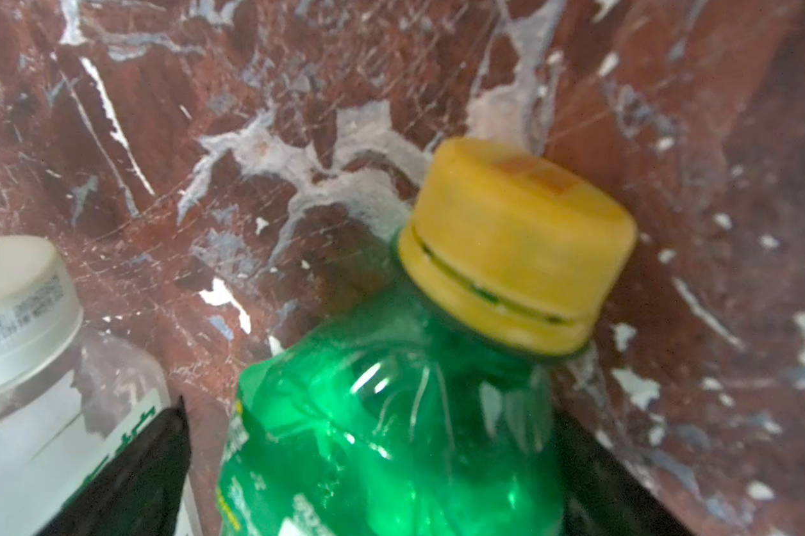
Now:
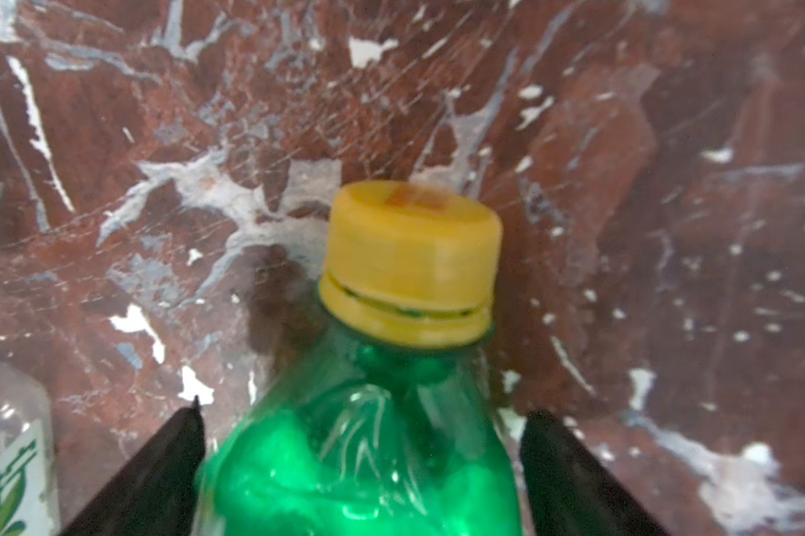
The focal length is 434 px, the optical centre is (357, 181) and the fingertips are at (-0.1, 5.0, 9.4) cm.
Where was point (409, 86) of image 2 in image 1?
out of view
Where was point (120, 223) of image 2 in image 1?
[193, 200]
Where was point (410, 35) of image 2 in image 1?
out of view
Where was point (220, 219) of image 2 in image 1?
[279, 184]
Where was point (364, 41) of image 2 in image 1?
out of view
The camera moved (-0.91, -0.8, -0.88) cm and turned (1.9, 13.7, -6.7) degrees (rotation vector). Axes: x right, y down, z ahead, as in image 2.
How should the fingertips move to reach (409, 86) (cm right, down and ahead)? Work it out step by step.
In image 1: out of view, so can't triangulate
Depth: about 8.5 cm
Right of the camera = (x - centre x) * depth / focal length = (409 - 357) * 8.5 / 434 = 1.0 cm
Down from the camera = (y - centre y) * depth / focal length = (86 - 181) * 8.5 / 434 = -1.9 cm
Offset = (right, down, depth) - fingertips = (1.0, -1.9, 8.5) - (-0.1, 5.0, 9.4) = (1.1, -6.9, -0.9) cm
Would the fingertips close on that exact spot? no
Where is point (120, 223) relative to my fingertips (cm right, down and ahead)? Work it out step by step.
In image 1: (193, 200)
Lens distortion: small
Without the rotation = (193, 200) rotated by (-1.9, -13.7, 6.7) degrees = (57, 189)
Disparity in x = 57 - 120 = -63 px
Pixels from centre = 57 - 357 = -300 px
Depth = (focal length * move right - pixels from centre * move ahead) / disparity = (434 * (-0.91) - (-300) * (-0.88)) / (-63) = (-394.94 - 264) / (-63) = -658.94 / (-63) = 10.5 cm
Right of the camera = (x - centre x) * depth / focal length = (120 - 357) * 10.5 / 434 = -5.7 cm
Down from the camera = (y - centre y) * depth / focal length = (223 - 181) * 10.5 / 434 = 1.0 cm
Offset = (right, down, depth) - fingertips = (-5.7, 1.0, 10.5) - (-0.1, 5.0, 9.4) = (-5.6, -4.0, 1.1) cm
Would the fingertips close on that exact spot? no
